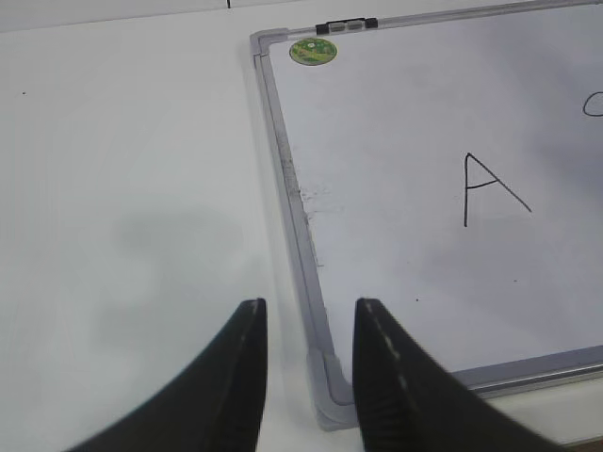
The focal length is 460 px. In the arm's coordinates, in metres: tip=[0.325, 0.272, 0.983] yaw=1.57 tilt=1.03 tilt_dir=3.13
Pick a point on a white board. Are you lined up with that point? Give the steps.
White board: at (386, 120)
Going straight down, the gripper lands: below the picture
Offset right in the picture ~ 0.085 m
Offset up in the picture ~ 0.311 m
Picture right, in the arm's axes = (cos(yaw), sin(yaw)) = (cos(1.57), sin(1.57)) = (0.001, 1.000)
Picture up, in the arm's axes = (-sin(yaw), cos(yaw)) = (-1.000, 0.001)
Move = offset right * picture right + offset up * picture up = 0.085 * (0.001, 1.000) + 0.311 * (-1.000, 0.001) = (-0.311, 0.085) m
Goal = tip + move = (0.325, 0.272) + (-0.311, 0.085) = (0.014, 0.357) m
Distance to move = sqrt((-0.311)**2 + 0.085**2) = 0.322 m
Lined up (within 0.02 m)? 0.322 >= 0.02, so no
